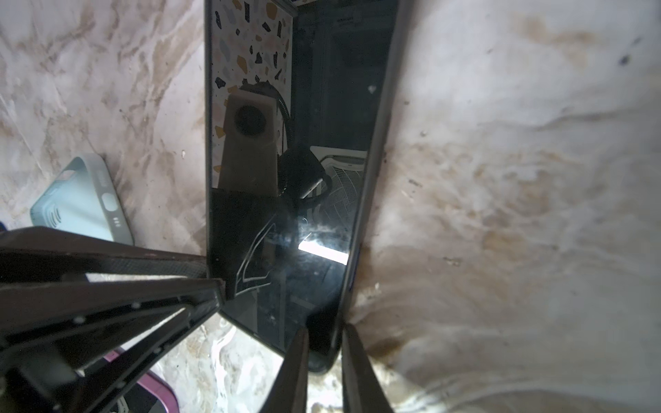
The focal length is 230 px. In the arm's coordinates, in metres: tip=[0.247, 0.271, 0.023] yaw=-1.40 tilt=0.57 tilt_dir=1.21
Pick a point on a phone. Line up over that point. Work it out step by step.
Phone: pixel (299, 260)
Spot straight below the gripper: (324, 335)
Offset right in the image ~ -0.012 m
Offset up in the image ~ 0.027 m
Image right, in the arm's axes = (cos(yaw), sin(yaw)) = (cos(-1.40), sin(-1.40)) = (0.170, -0.985)
Image up, in the arm's axes = (-sin(yaw), cos(yaw)) = (0.985, 0.170)
Move = offset right * image right + offset up * image up = -0.012 * (0.170, -0.985) + 0.027 * (0.985, 0.170) = (0.025, 0.016) m
Target = tip + move = (0.247, 0.271) + (0.025, 0.016) = (0.272, 0.287) m
Distance to move = sqrt(0.025**2 + 0.016**2) = 0.030 m
Lined up already (within 0.02 m)? 0.030 >= 0.02, so no
